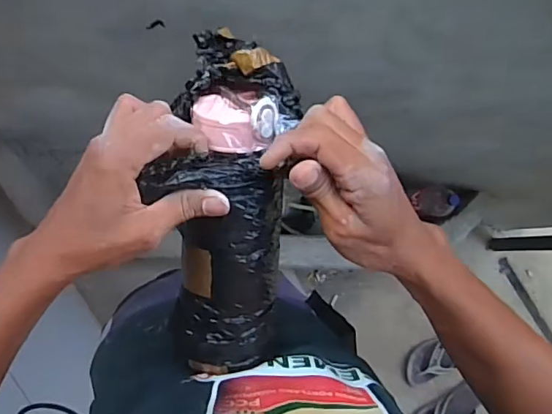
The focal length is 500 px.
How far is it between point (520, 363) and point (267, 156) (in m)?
0.254

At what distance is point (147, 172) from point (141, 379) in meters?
0.246

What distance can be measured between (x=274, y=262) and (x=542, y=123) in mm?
1215

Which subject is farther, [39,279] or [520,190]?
[520,190]

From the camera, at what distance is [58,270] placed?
13.18 inches

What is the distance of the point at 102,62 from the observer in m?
0.779

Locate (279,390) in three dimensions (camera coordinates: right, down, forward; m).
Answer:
(0.003, 0.146, 0.401)

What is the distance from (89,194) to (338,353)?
1.019 ft

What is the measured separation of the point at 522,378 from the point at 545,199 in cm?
122.1

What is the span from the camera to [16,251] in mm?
343

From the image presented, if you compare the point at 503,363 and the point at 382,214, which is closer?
the point at 382,214

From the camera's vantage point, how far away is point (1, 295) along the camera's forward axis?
1.107ft

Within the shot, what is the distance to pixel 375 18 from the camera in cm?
63.9

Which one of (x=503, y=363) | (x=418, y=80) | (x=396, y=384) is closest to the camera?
(x=503, y=363)

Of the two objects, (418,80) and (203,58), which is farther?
(418,80)

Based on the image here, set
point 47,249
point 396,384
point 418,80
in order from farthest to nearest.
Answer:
point 396,384 > point 418,80 > point 47,249

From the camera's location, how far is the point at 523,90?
136.9 cm

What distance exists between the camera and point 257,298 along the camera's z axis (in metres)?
0.418

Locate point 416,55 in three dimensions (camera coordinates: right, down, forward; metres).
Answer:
(0.220, -0.237, 0.795)

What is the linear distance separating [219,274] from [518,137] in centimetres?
130.2

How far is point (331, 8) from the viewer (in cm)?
61.1

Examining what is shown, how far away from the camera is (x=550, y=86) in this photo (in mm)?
1301

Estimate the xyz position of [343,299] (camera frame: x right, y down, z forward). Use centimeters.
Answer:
(20.1, 27.6, 150.9)
